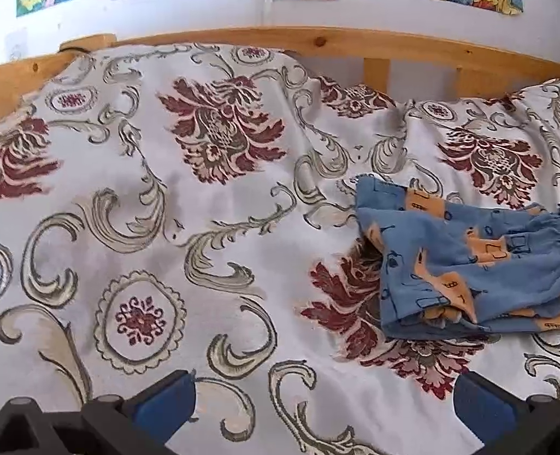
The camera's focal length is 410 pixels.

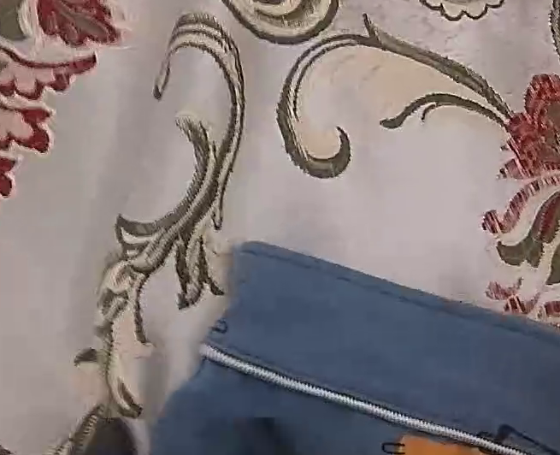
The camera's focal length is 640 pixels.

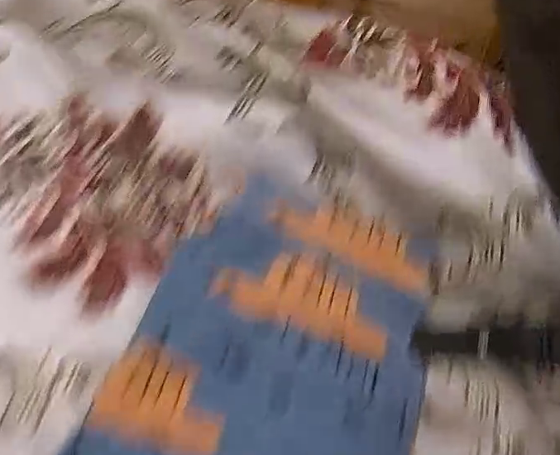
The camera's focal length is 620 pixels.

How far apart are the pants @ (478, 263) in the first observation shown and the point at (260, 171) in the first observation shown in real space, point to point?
254 mm

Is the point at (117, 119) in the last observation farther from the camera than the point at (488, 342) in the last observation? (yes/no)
yes

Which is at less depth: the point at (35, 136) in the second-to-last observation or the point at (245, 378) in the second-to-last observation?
the point at (245, 378) in the second-to-last observation

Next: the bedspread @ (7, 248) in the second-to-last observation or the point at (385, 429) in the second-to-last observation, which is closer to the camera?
the point at (385, 429) in the second-to-last observation

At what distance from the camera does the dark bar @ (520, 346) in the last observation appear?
303 mm

